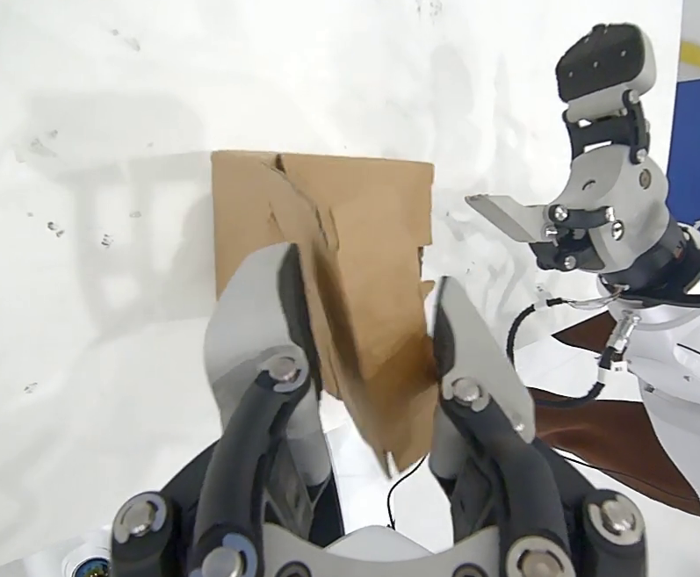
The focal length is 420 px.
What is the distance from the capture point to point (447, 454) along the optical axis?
0.305 feet

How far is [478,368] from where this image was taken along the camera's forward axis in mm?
98

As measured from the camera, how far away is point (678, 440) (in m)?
0.33

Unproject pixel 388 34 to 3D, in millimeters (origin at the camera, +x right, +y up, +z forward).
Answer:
(24, 162, 264)

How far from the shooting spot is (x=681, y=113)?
0.87m

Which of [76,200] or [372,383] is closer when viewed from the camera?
[372,383]

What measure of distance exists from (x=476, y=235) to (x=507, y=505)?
298 mm

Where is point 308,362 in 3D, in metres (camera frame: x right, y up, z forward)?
(-0.010, -0.019, 0.107)

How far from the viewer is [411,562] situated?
2.31 inches

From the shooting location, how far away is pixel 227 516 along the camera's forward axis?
6.7cm

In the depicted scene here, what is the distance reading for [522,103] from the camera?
0.34m

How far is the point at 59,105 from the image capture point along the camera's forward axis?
186 mm

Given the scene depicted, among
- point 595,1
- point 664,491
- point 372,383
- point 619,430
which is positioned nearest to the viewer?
point 372,383

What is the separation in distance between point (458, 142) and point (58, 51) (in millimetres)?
247

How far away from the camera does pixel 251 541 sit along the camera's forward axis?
62mm

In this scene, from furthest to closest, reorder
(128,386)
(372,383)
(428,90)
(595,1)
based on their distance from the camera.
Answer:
(595,1) → (428,90) → (128,386) → (372,383)

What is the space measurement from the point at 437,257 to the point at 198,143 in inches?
7.38

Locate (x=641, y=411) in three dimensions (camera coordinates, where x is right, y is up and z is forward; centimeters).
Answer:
(59.9, -25.3, 81.1)

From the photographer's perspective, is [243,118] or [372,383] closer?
[372,383]

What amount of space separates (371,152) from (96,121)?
15.3 cm

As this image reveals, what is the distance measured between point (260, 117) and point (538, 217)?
0.533 ft

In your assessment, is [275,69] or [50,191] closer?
[50,191]

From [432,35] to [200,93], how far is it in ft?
0.54
